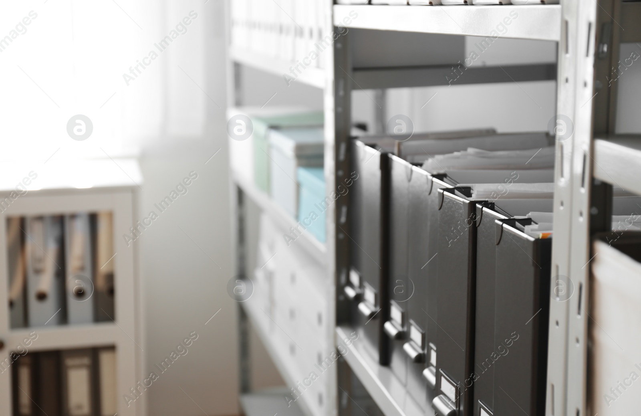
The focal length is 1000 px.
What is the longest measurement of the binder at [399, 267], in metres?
Taking its longest dimension, the binder at [399, 267] measures about 0.31 metres.
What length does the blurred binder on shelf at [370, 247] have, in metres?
The true length of the blurred binder on shelf at [370, 247], not its pixel size, is 0.33 metres.
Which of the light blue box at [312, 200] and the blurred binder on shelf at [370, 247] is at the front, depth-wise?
Comparing the light blue box at [312, 200] with the blurred binder on shelf at [370, 247], the nearer to the camera is the blurred binder on shelf.
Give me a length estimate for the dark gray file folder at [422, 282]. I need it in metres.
The real-world length of the dark gray file folder at [422, 282] comes to approximately 0.31 metres.
